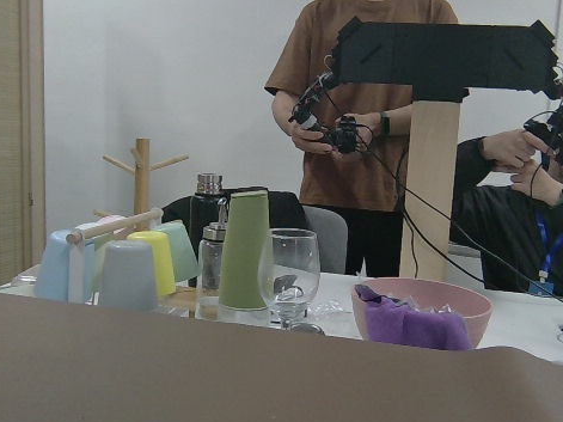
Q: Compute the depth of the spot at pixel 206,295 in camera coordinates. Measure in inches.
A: 32.8 inches
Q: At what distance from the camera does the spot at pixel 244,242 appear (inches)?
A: 27.7 inches
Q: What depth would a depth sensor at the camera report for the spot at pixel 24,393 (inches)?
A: 17.0 inches
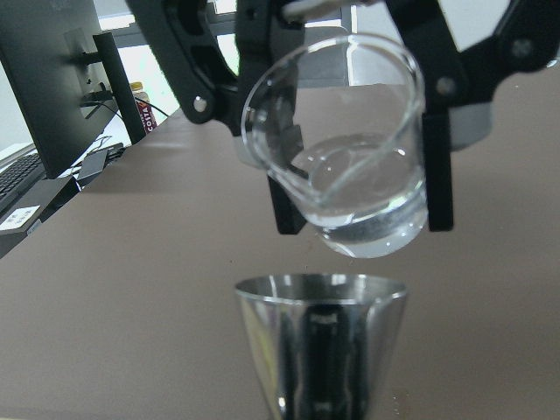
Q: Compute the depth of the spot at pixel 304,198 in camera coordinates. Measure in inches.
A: 4.6 inches
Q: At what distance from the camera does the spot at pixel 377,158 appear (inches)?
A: 4.4 inches
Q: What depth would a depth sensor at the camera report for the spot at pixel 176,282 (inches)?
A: 18.9 inches
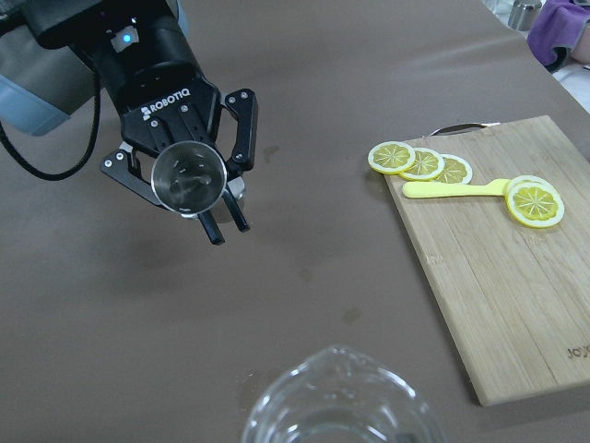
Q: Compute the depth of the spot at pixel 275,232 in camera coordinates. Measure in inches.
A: 20.0 inches
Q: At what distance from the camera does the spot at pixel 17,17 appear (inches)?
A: 12.8 inches
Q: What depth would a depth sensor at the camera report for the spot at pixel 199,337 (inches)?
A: 17.0 inches
